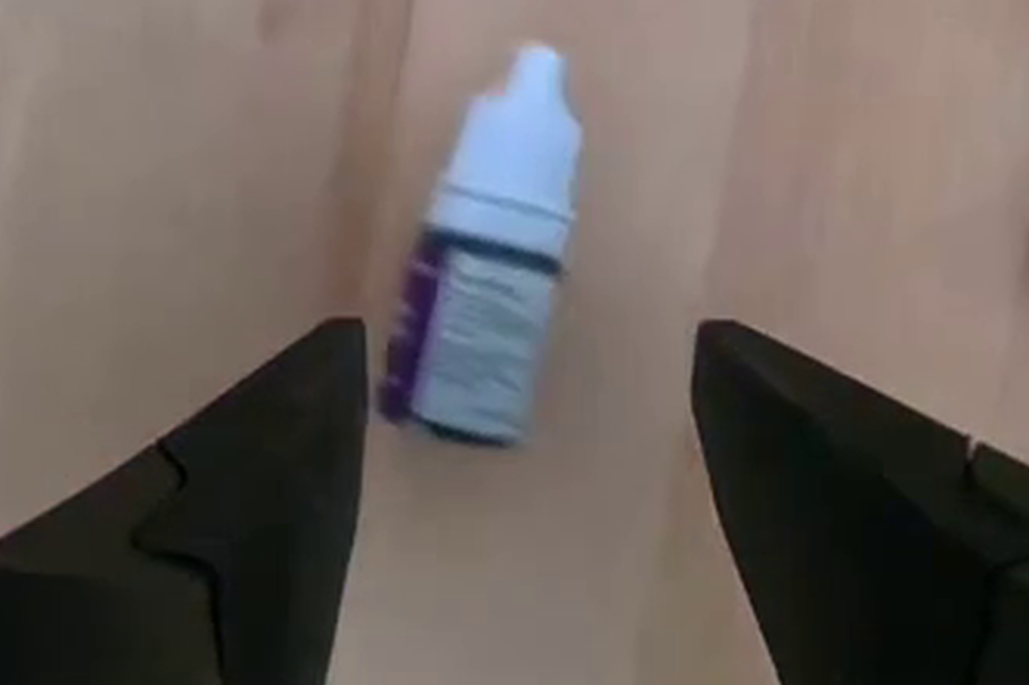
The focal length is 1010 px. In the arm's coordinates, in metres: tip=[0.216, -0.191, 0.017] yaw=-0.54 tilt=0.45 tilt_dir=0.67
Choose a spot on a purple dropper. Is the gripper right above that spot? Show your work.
Purple dropper: at (488, 261)
Where the gripper would land: (504, 359)
Offset right in the picture ≈ -0.002 m
Offset up in the picture ≈ 0.013 m
Picture right, in the arm's axes = (cos(yaw), sin(yaw)) = (cos(-0.54), sin(-0.54)) = (0.858, -0.514)
Picture up, in the arm's axes = (-sin(yaw), cos(yaw)) = (0.514, 0.858)
Move = offset right × picture right + offset up × picture up = -0.002 × (0.858, -0.514) + 0.013 × (0.514, 0.858) = (0.005, 0.012) m
Goal = tip + move = (0.216, -0.191) + (0.005, 0.012) = (0.221, -0.179) m
Length of the move = √(0.005² + 0.012²) = 0.013 m
Lined up (within 0.02 m)? 0.013 < 0.02, so yes
